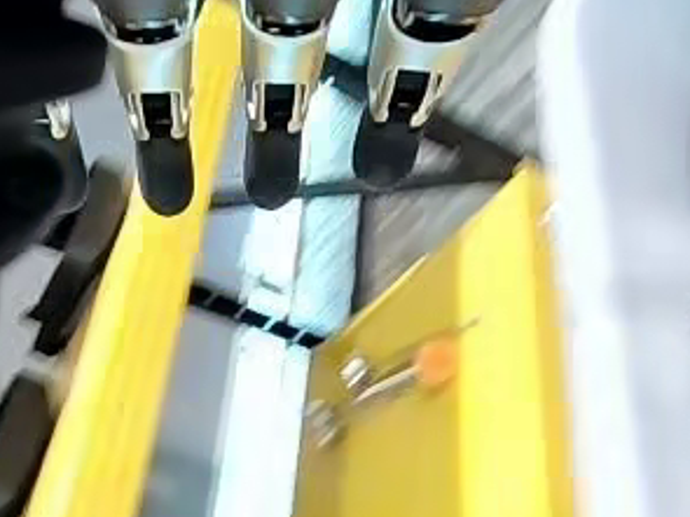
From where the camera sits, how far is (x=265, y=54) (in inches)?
6.23

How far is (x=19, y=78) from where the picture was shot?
0.163ft

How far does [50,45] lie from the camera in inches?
2.02

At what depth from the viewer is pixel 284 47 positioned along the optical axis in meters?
0.15

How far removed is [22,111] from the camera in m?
0.05

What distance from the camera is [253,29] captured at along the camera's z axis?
156mm

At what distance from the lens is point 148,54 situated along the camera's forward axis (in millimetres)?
141

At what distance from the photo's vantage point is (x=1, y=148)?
0.174ft

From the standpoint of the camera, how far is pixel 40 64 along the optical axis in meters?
0.05
